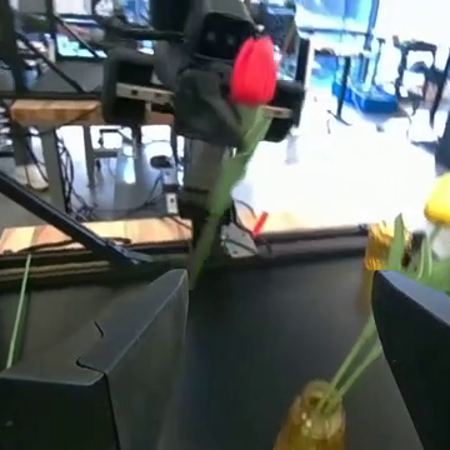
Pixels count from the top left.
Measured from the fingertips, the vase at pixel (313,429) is 29.4 centimeters away.
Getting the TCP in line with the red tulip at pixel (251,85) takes 1.1 centimeters to the left and 4.5 centimeters up.
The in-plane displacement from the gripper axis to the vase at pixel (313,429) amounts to 4.2 centimeters to the right and 23.7 centimeters down.
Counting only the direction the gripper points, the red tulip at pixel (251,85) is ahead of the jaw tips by 19.5 centimeters.
